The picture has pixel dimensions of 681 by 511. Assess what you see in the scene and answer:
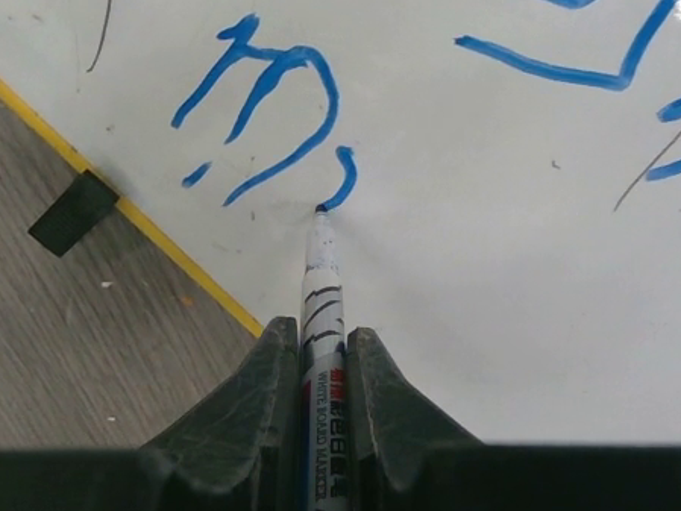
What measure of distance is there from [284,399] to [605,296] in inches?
4.44

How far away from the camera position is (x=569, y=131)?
0.505ft

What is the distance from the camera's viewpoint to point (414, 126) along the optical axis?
0.17m

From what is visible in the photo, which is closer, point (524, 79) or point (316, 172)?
point (524, 79)

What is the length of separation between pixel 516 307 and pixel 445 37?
0.08 meters

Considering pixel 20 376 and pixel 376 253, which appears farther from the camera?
pixel 20 376

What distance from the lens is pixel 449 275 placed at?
19.1 centimetres

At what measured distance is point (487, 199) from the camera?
0.17m

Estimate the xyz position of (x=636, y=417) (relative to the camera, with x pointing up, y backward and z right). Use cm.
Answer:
(-5.1, -20.3, 9.2)

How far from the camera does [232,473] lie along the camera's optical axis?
0.217ft

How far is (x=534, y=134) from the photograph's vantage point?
0.515 feet

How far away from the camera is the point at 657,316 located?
17.8 cm

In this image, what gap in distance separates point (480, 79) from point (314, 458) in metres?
0.10

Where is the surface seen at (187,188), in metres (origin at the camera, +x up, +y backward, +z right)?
(0.020, -0.200, -0.047)

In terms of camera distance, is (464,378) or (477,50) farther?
(464,378)

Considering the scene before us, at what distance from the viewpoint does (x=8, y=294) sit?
22.0cm

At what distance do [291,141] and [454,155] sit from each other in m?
0.04
